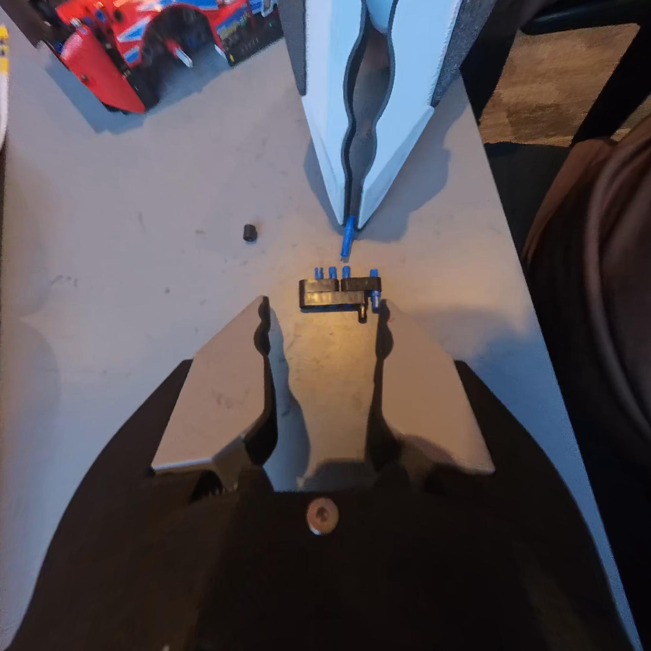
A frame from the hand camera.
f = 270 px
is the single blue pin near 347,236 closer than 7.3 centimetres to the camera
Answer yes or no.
no
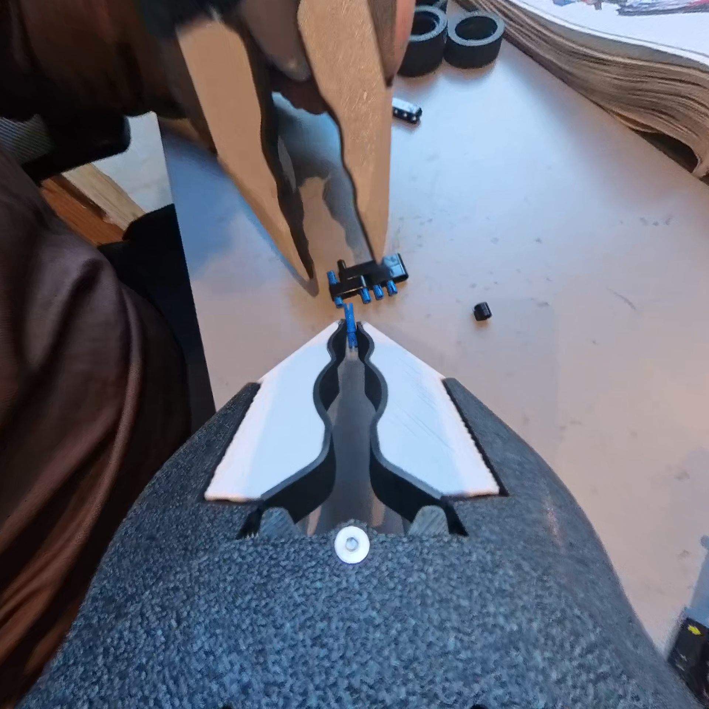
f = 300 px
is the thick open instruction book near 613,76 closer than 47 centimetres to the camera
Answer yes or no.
yes
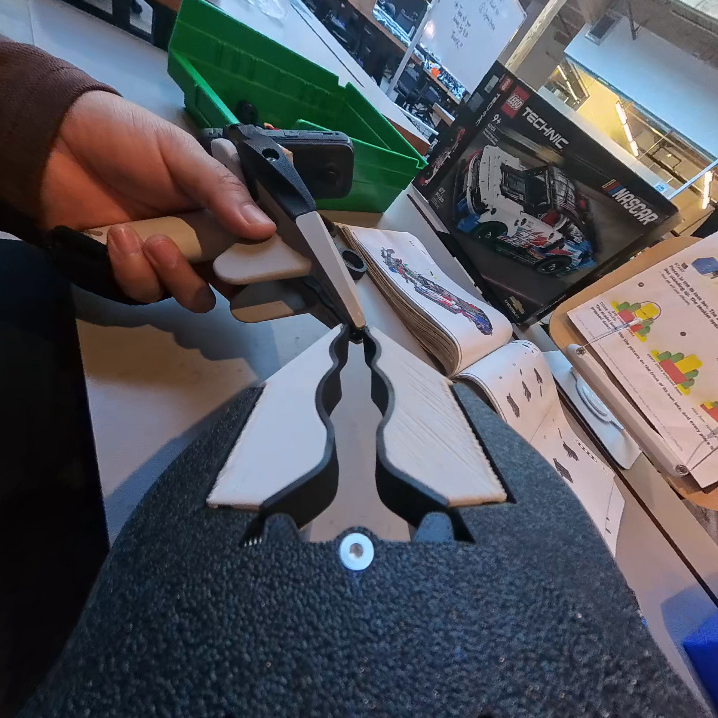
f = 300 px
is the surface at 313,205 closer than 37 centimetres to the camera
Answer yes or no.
yes
